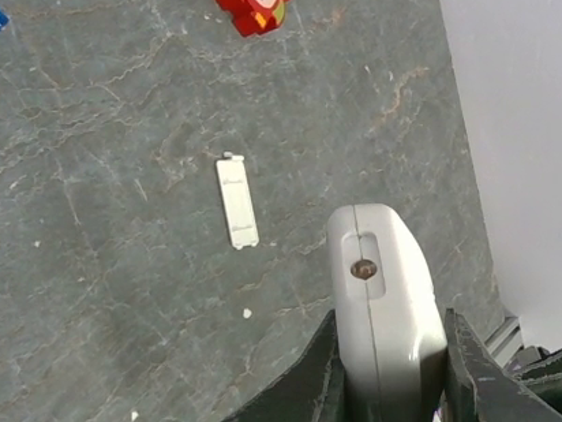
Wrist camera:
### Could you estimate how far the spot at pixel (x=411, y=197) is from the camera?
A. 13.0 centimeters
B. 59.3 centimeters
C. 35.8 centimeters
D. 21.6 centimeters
B. 59.3 centimeters

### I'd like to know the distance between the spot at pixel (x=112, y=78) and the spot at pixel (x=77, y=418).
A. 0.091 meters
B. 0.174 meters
B. 0.174 meters

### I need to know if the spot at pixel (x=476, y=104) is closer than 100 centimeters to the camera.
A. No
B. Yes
B. Yes

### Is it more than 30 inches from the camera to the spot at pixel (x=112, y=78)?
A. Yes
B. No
B. No

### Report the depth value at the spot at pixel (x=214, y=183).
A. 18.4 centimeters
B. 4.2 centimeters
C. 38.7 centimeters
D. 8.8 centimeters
C. 38.7 centimeters

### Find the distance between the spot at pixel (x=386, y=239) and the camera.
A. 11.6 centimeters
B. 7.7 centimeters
A. 11.6 centimeters

